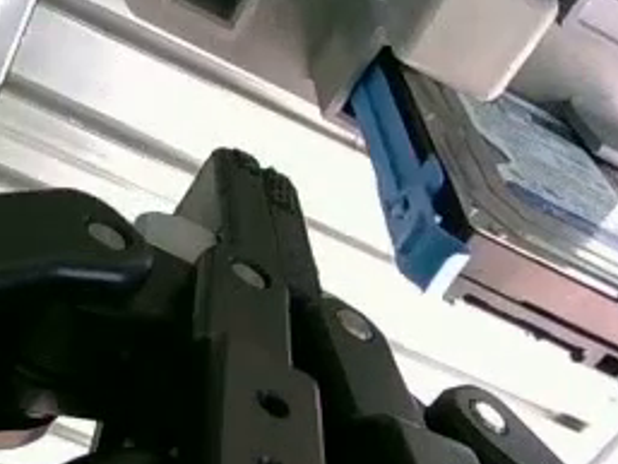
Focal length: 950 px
[request] What's the distance to the spot at <186, 248> from the camera position? (Unit: inches) Leave out the unit.
[reply] 5.2
[request] What's the distance to the spot at <39, 311> from the camera position? (Unit: inches) Leave out the unit.
[reply] 4.1
[request] What's the distance to the spot at <438, 332> from the camera position? (Unit: inches) Leave out the unit.
[reply] 17.6
[request] What's the distance to the spot at <462, 284> from the camera position? (Unit: inches) Leave out the unit.
[reply] 9.7
[request] What's the distance to the spot at <419, 308> from the camera position? (Unit: inches) Leave out the unit.
[reply] 17.3
[request] What's the distance to the spot at <455, 1> from the camera position? (Unit: inches) Leave out the unit.
[reply] 8.6
[request] How far is the spot at <489, 181> from where the picture was taken? (Unit: inches) Leave out the unit.
[reply] 10.7
